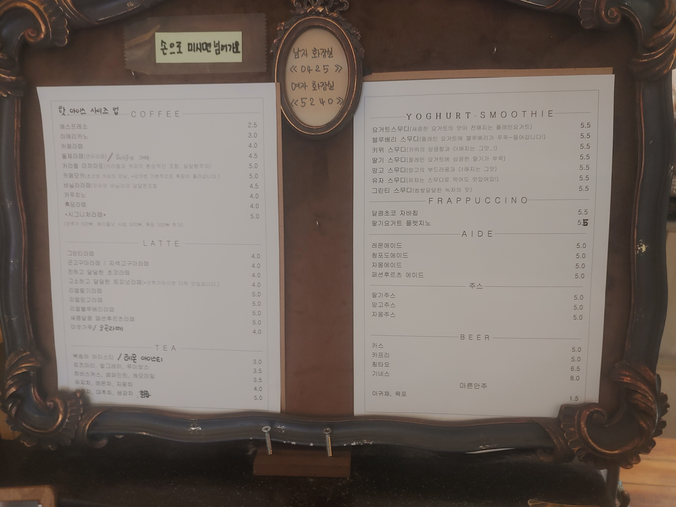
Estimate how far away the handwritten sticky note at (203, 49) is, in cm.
43.5
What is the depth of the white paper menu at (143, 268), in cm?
45.2
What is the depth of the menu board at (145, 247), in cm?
45.2
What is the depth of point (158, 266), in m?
0.450
